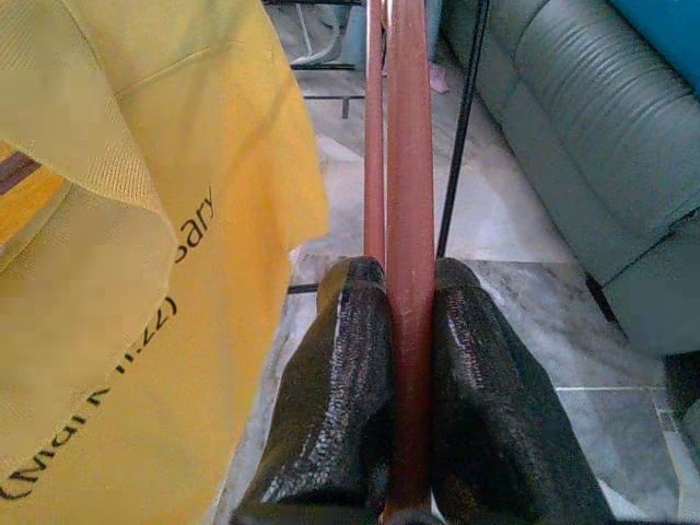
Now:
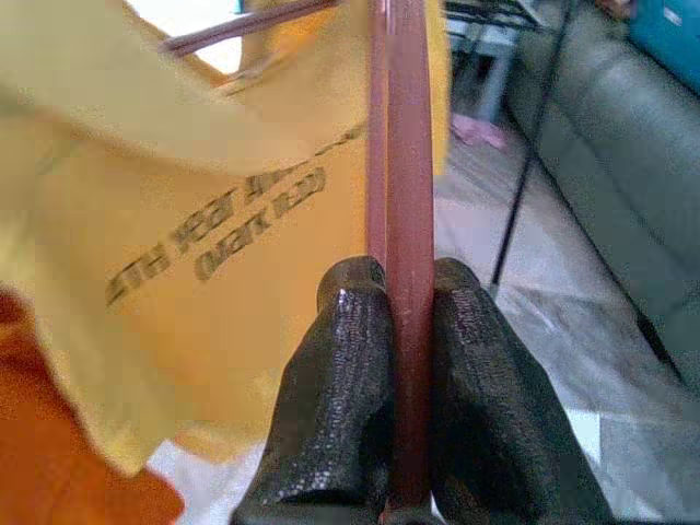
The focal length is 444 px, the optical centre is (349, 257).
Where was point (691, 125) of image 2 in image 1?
[636, 75]
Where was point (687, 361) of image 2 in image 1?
[632, 324]
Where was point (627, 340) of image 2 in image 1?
[576, 304]
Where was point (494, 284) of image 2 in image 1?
hidden
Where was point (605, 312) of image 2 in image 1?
[554, 276]
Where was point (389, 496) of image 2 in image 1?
on the gripper
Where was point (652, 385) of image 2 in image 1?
[600, 349]
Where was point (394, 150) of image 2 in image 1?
moved
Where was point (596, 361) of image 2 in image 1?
[545, 332]
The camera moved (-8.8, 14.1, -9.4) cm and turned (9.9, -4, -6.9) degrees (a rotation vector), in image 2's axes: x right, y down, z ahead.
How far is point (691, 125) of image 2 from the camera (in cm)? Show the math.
Match in image 1: (636, 75)
Lens distortion: small
With the camera's turn undone = (636, 75) rotated by (-9.9, 4, 6.9) degrees = (682, 190)
Parallax in y = 190 - 125 = 65 px
Pixels from centre = 190 - 257 = -67 px
Depth = (focal length * move down - pixels from centre * move ahead) / parallax = (444 * 14.1 - (-67) * (-9.4)) / 65 = (6260.4 - 629.8) / 65 = 5630.6 / 65 = 86.6 cm
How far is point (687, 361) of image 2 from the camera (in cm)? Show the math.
Match in image 1: (632, 324)
Lens distortion: small
With the camera's turn undone = (632, 324) rotated by (-9.9, 4, 6.9) degrees = (678, 451)
Parallax in y = 451 - 361 = 90 px
Pixels from centre = 451 - 257 = 194 px
Depth = (focal length * move down - pixels from centre * move ahead) / parallax = (444 * 14.1 - 194 * (-9.4)) / 90 = (6260.4 - (-1823.6)) / 90 = 8084 / 90 = 89.8 cm
